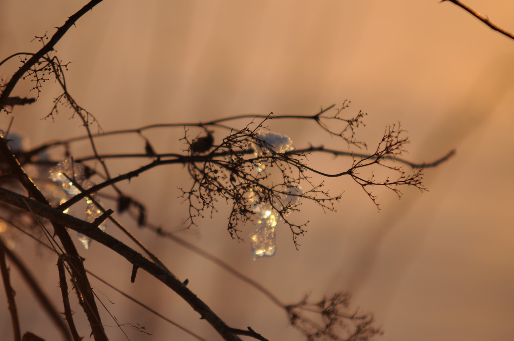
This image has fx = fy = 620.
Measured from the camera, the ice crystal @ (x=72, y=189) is 40.3 cm away.
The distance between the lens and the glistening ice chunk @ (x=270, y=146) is 34.2 cm.
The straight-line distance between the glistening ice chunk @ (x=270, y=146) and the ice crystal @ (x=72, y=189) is 14.3 cm.
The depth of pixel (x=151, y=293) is 43.5 cm.
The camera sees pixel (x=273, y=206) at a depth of 34.7 cm.
